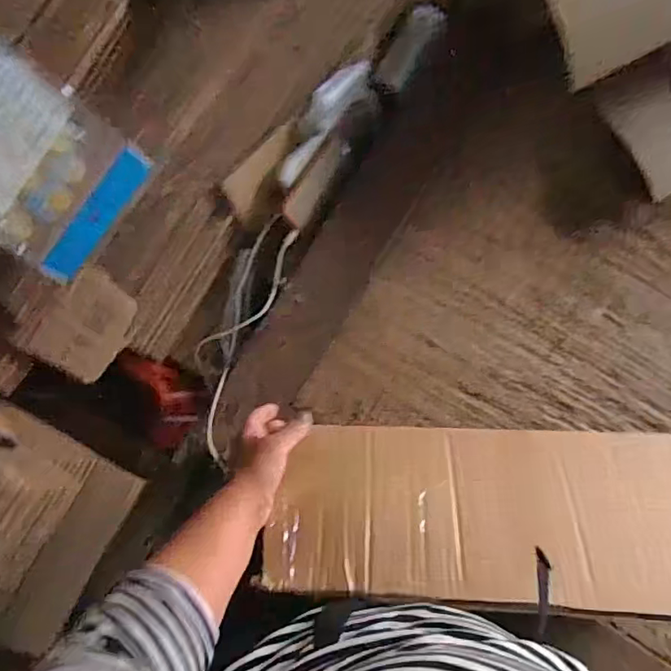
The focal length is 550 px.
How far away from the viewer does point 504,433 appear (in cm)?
60.1

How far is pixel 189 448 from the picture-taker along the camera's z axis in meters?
0.786

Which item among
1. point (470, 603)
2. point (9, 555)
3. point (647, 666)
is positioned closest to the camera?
point (470, 603)

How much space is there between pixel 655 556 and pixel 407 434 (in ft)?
0.818

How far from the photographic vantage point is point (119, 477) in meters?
0.642

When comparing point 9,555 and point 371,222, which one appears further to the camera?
point 371,222

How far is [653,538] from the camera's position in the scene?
503 millimetres

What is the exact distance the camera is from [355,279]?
688mm

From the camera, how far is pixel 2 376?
0.607 meters

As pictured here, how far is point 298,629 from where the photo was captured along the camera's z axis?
16.62 inches

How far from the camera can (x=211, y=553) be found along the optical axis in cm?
44.1

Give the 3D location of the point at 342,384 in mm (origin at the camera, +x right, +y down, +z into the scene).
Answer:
(7, 63, 665)

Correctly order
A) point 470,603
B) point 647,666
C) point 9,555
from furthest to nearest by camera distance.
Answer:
point 647,666, point 9,555, point 470,603

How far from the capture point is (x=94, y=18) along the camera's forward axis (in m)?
0.467

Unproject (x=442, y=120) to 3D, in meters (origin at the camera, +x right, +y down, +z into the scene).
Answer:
(0.117, -0.238, 0.687)

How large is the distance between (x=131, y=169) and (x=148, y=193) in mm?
101

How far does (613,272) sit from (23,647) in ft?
2.717

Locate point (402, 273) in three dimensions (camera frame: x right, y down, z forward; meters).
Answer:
(0.077, -0.069, 0.687)

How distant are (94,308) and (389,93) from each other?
1.367 feet

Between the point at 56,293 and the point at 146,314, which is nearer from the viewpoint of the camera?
the point at 56,293

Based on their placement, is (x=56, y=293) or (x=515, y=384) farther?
(x=515, y=384)

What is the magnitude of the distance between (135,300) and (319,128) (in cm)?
29.6

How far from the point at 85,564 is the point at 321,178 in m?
0.556
